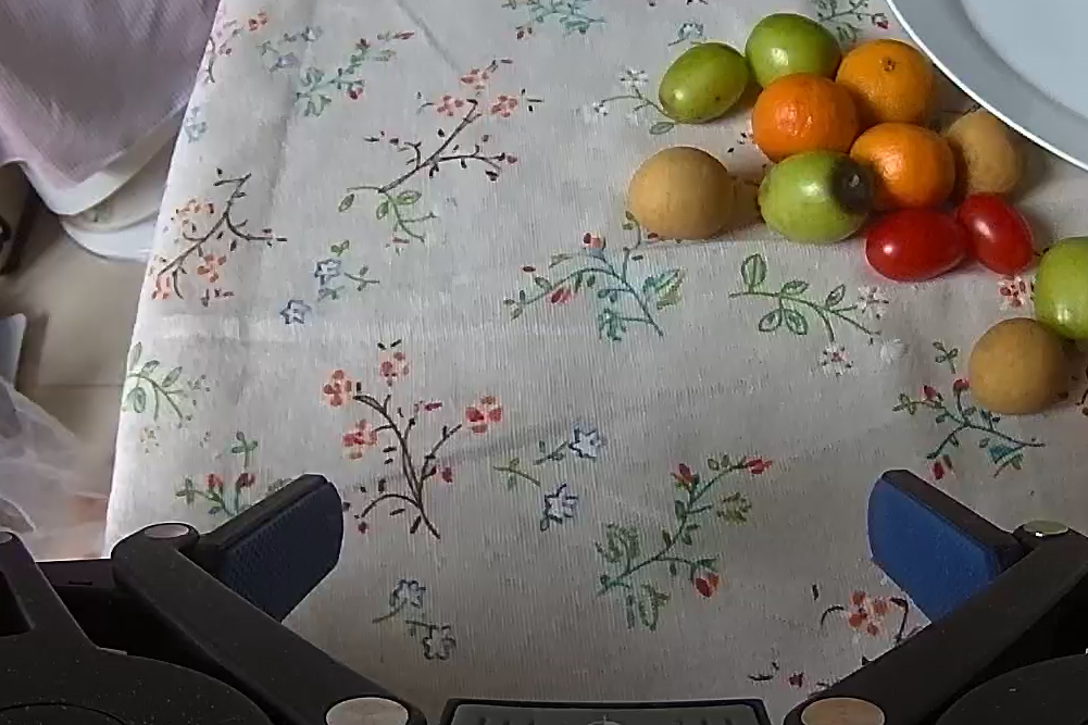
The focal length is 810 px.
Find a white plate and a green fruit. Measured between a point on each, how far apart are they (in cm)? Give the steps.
White plate: pixel (1073, 13), depth: about 28.1 cm
Green fruit: pixel (813, 195), depth: about 21.9 cm
Gap in the image plane: about 16.0 cm
Depth gap = 28.1 - 21.9 = 6.2 cm
Straight-line distance = sqrt(gap in the image plane^2 + depth gap^2) = sqrt(16.0^2 + 6.2^2) = 17.2 cm
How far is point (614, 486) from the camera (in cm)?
20.7
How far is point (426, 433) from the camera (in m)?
0.219
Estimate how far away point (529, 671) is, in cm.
18.2
